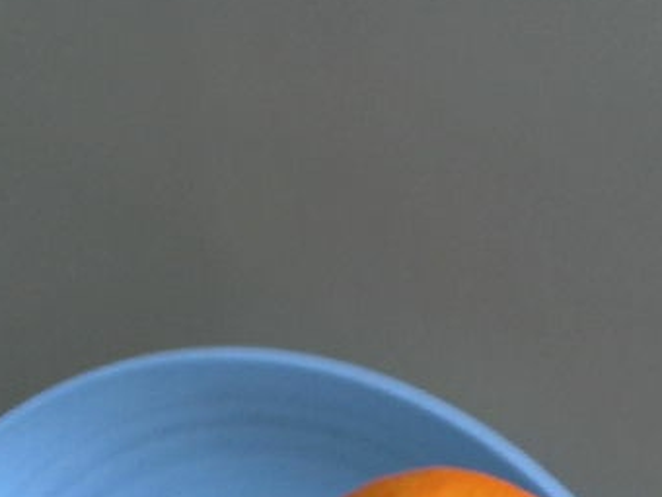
**Question:** Camera-to-surface at column 442, row 164 range? I need it in centimeters. A rough figure will do.
**Answer:** 25 cm

**Question:** Checking: how far is the surface at column 320, row 96 from the surface at column 248, row 400? I need it in centimeters. A rough figure will do.
**Answer:** 9 cm

**Question:** need distance the surface at column 511, row 69 to the surface at column 86, row 182
I need it in centimeters. A rough figure will do.
**Answer:** 13 cm

**Question:** Tell me the distance from the viewpoint to the surface at column 320, row 96. I need it in centimeters. A rough figure will do.
**Answer:** 25 cm

**Question:** How far is the surface at column 248, row 400 from me, looking through this camera? I need it in centimeters. A rough figure will do.
**Answer:** 24 cm

